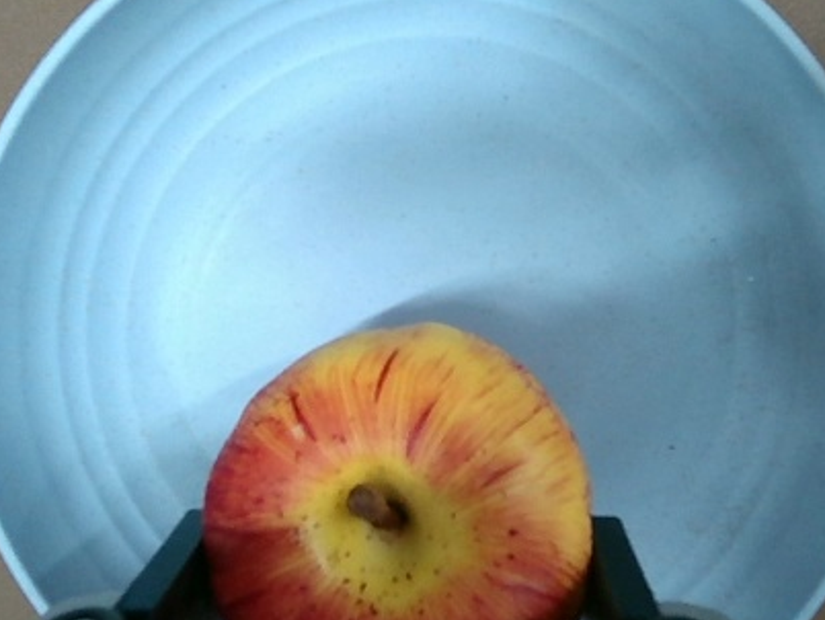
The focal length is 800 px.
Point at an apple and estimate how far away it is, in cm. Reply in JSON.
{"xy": [399, 543], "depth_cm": 12.5}
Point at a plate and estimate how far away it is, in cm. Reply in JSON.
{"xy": [473, 101], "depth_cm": 17.8}
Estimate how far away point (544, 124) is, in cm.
17.8
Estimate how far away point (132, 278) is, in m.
0.180
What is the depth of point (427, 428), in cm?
12.5
